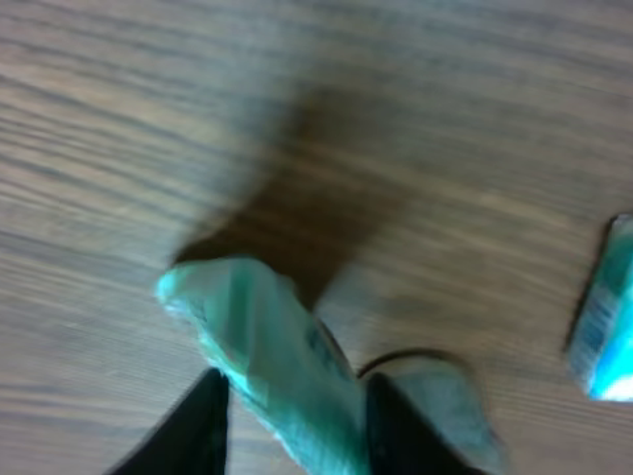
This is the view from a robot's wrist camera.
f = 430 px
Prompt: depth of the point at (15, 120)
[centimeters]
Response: 15.4cm

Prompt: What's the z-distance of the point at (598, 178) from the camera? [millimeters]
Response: 157mm

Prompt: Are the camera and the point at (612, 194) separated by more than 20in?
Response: no

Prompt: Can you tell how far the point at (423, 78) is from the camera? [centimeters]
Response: 14.2cm

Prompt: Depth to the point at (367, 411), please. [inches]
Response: 3.6in

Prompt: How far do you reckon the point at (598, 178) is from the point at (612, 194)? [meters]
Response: 0.009m

